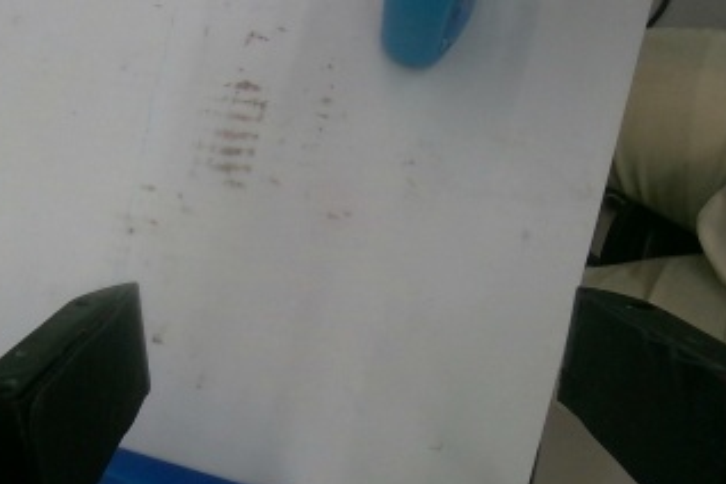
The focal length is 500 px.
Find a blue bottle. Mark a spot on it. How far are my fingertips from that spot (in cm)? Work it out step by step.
Where the fingertips would meet: pixel (346, 307), depth ~ 11.4 cm
Blue bottle: pixel (423, 26), depth ~ 27.3 cm
Forward = object depth - fingertip depth = 27.3 - 11.4 = 15.9 cm
Right of the fingertips ~ 5.6 cm
Down from the fingertips ~ -14.5 cm
Straight-line distance = sqrt(forward**2 + right**2 + down**2) = sqrt(15.9**2 + 5.6**2 + (-14.5)**2) = 22.2 cm
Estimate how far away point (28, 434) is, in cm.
6.0
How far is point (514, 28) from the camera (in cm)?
31.3
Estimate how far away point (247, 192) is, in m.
0.331
